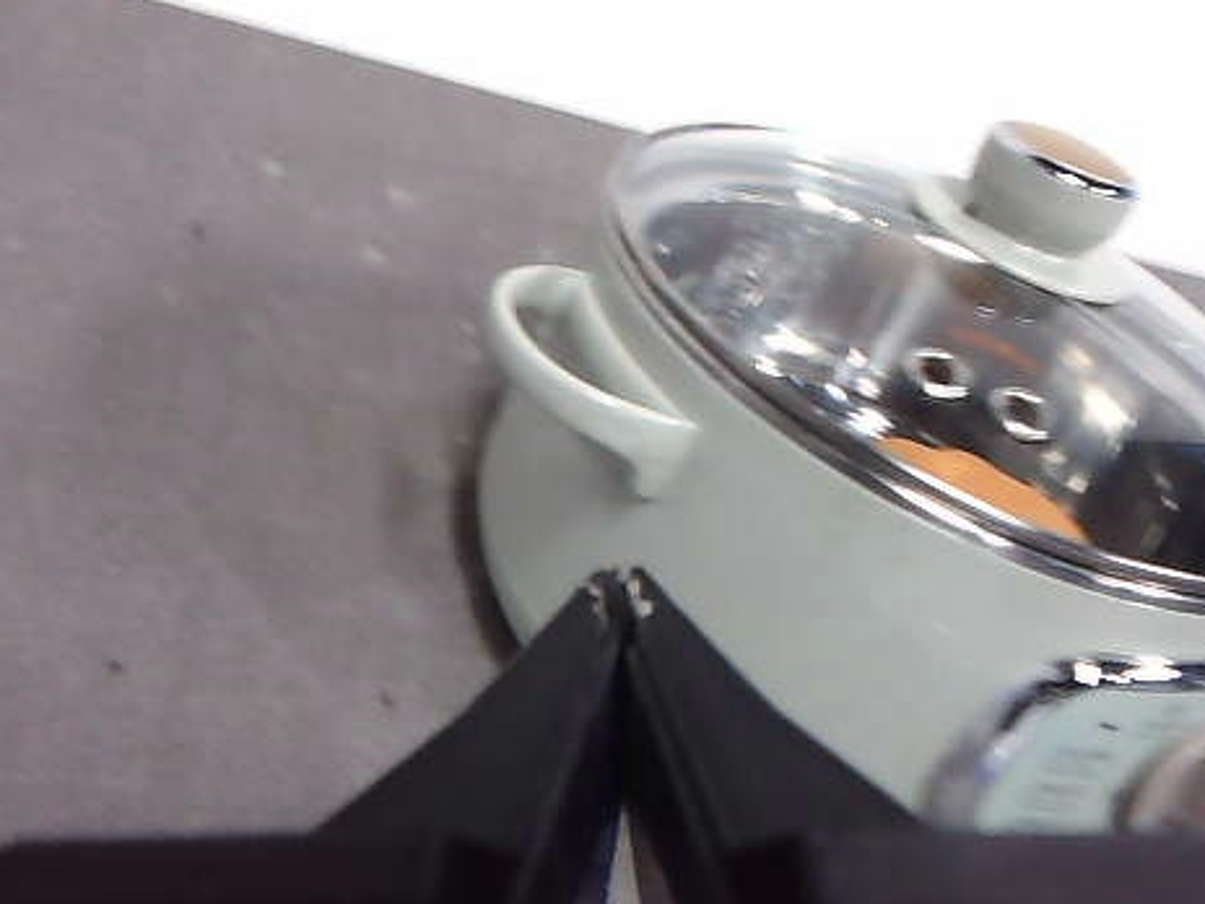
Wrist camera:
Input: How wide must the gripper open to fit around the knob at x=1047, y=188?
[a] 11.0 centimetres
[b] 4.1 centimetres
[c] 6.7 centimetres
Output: b
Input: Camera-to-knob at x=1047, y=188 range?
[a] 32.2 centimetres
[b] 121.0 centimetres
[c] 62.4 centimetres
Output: a
